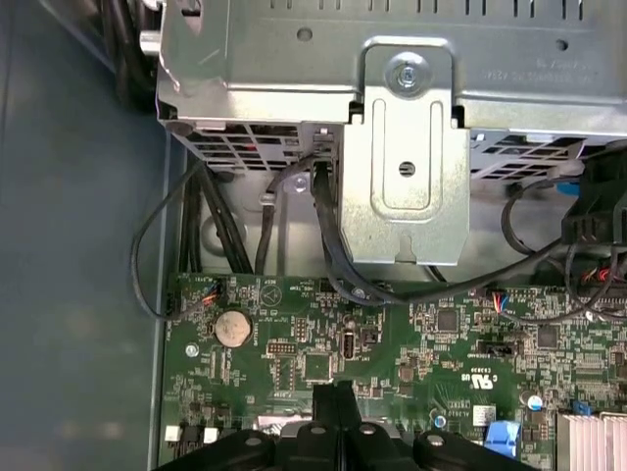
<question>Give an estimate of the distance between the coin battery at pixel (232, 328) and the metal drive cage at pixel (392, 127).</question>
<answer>138 mm.</answer>
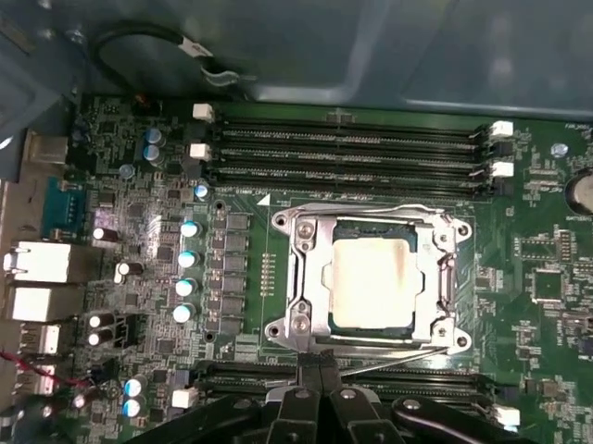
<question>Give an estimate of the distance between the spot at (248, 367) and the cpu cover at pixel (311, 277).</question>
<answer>53 mm.</answer>
